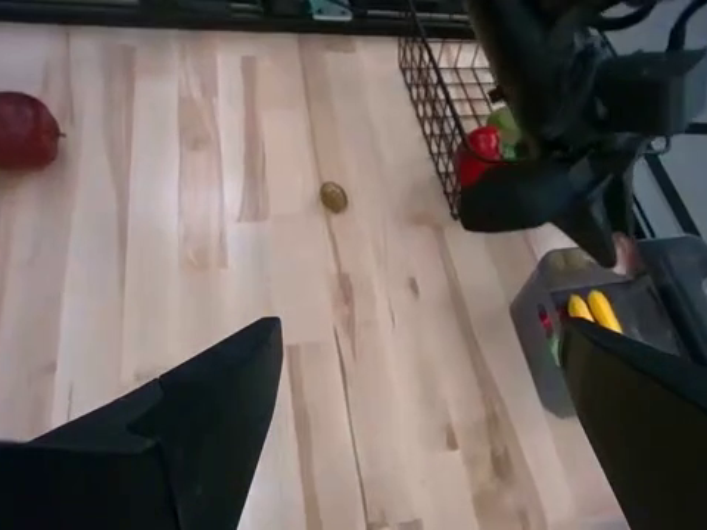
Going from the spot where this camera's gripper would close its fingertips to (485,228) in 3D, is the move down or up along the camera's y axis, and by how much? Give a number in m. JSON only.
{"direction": "up", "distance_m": 0.040}

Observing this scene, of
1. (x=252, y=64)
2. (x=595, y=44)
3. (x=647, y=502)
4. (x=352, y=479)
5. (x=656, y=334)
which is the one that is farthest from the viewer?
(x=252, y=64)

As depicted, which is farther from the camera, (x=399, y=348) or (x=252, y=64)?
(x=252, y=64)

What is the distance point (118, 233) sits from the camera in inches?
17.79

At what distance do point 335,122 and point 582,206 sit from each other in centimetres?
33.1

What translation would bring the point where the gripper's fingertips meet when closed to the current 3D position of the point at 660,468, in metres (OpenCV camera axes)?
(0.029, 0.014, -0.037)

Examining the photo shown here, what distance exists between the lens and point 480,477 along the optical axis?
1.281 ft

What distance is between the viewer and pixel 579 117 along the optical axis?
27.8cm

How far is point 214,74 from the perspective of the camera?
0.563 m

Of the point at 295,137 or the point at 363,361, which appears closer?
the point at 363,361

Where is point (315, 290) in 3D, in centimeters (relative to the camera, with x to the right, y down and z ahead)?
(-3.4, 2.4, 45.1)

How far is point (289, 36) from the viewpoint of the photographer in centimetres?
61.2

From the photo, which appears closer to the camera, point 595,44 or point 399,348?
point 595,44

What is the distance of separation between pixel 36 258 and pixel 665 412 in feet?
1.584

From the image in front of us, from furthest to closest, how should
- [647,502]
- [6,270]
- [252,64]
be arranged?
[252,64]
[6,270]
[647,502]

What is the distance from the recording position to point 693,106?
248mm

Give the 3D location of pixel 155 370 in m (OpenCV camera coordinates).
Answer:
(-0.159, 0.085, 0.399)

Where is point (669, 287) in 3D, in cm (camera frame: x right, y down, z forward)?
(33.3, 2.4, 48.1)

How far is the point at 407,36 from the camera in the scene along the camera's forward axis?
0.639 metres

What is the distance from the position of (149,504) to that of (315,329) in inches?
14.78

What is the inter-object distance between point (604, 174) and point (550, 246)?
227mm

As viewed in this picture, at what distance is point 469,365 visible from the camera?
435 mm

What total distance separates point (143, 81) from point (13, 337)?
0.983ft

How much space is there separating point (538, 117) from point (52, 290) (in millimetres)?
404

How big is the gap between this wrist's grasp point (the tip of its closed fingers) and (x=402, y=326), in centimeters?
34.1

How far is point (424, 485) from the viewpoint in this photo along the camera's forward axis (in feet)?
1.256

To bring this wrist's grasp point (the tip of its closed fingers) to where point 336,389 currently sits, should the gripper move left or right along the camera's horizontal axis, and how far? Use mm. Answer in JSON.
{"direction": "left", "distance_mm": 32}
